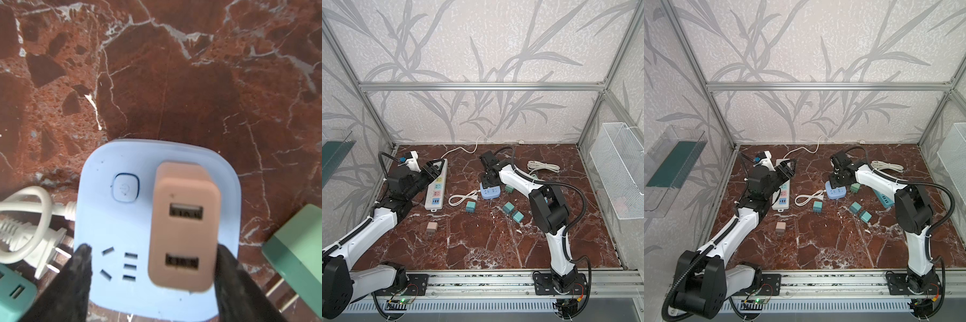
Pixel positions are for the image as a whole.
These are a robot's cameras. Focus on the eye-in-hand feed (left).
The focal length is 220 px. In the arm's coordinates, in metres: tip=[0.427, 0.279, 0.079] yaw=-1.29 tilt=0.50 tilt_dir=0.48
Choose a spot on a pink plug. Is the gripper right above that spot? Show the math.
Pink plug: at (183, 226)
Where the gripper would land: (146, 254)
Gap right in the picture: about 0.015 m
Gap up in the picture: about 0.016 m
Picture right, in the arm's axes = (cos(yaw), sin(yaw)) = (cos(-1.29), sin(-1.29)) = (0.277, -0.961)
Picture up, in the arm's axes = (-sin(yaw), cos(yaw)) = (0.961, 0.277)
Move = gap right * picture right + gap up * picture up = 0.015 * (0.277, -0.961) + 0.016 * (0.961, 0.277) = (0.020, -0.010) m
Target = tip + move = (0.427, 0.279) + (0.020, -0.010) = (0.447, 0.269) m
Length of the move = sqrt(0.020^2 + (-0.010)^2) = 0.022 m
Lined up (within 0.02 m)? 0.022 >= 0.02, so no
